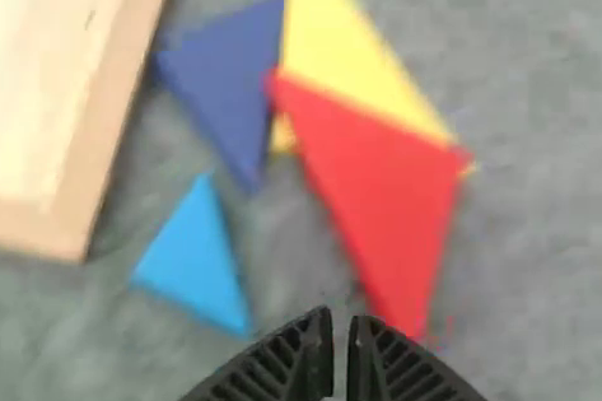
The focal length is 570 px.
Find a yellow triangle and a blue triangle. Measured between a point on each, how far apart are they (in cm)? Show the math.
Yellow triangle: at (332, 46), depth ≈ 18.4 cm
Blue triangle: at (217, 69), depth ≈ 16.8 cm
Offset in the image plane ≈ 3.5 cm
Depth offset = 18.4 − 16.8 = 1.6 cm
Straight-line distance = √(offset in the image plane² + depth offset²) = √(3.5² + 1.6²) = 3.8 cm
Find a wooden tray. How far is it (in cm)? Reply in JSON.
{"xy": [61, 4], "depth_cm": 15.9}
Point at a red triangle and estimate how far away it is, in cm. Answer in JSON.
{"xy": [386, 182], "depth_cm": 17.7}
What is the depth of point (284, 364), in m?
0.12
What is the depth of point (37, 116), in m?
0.15
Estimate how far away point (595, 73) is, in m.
0.23
